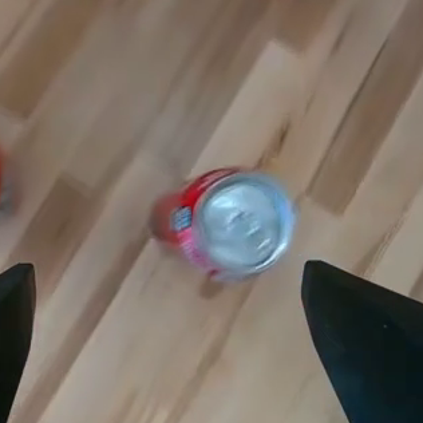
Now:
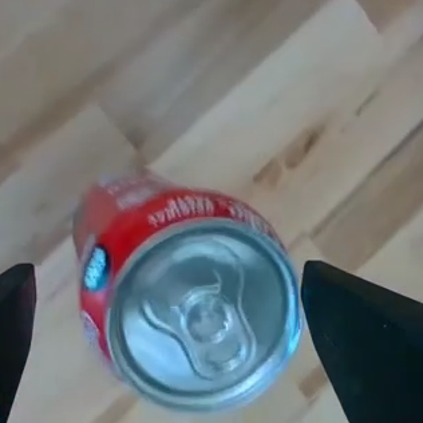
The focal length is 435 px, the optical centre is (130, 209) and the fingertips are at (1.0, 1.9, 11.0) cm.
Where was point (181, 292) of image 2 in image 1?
[228, 220]
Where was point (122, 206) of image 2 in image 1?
[183, 190]
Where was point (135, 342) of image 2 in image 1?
[213, 250]
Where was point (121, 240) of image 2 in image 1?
[190, 200]
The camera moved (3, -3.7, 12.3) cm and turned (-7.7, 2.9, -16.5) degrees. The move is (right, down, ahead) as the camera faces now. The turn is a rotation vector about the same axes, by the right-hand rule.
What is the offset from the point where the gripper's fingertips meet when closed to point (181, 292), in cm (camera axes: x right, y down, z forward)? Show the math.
Match in image 1: (228, 220)
Lens distortion: small
Corrected for the turn = (228, 220) rotated by (7.7, -2.9, 16.5) degrees = (207, 186)
Disparity in y = 186 - 292 = -106 px
Pixels from centre = 186 - 209 = -23 px
Depth = (focal length × move down - pixels from centre × move ahead) / disparity = (435 × (-3.7) - (-23) × 12.3) / (-106) = (-1609.5 - (-282.9)) / (-106) = -1326.6 / (-106) = 12.5 cm
Right of the camera = (x - centre x) × depth / focal length = (181 - 130) × 12.5 / 435 = 1.5 cm
Down from the camera = (y - centre y) × depth / focal length = (292 - 209) × 12.5 / 435 = 2.4 cm
From the fingertips = (right, down, depth) - fingertips = (1.5, 2.4, 12.5) - (1.0, 1.9, 11.0) = (0.5, 0.5, 1.5) cm
Is that point where the fingertips would close? maybe
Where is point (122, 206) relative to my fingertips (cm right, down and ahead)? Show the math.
Match in image 1: (183, 190)
Lens distortion: small
Corrected for the turn = (183, 190) rotated by (7.7, -2.9, 16.5) degrees = (173, 145)
Disparity in y = 145 - 206 = -61 px
Pixels from centre = 145 - 209 = -64 px
Depth = (focal length × move down - pixels from centre × move ahead) / disparity = (435 × (-3.7) - (-64) × 12.3) / (-61) = (-1609.5 - (-787.2)) / (-61) = -822.3 / (-61) = 13.5 cm
Right of the camera = (x - centre x) × depth / focal length = (122 - 130) × 13.5 / 435 = -0.2 cm
Down from the camera = (y - centre y) × depth / focal length = (206 - 209) × 13.5 / 435 = -0.1 cm
From the fingertips = (right, down, depth) - fingertips = (-0.2, -0.1, 13.5) - (1.0, 1.9, 11.0) = (-1.2, -2.0, 2.5) cm
Is that point where the fingertips would close? no
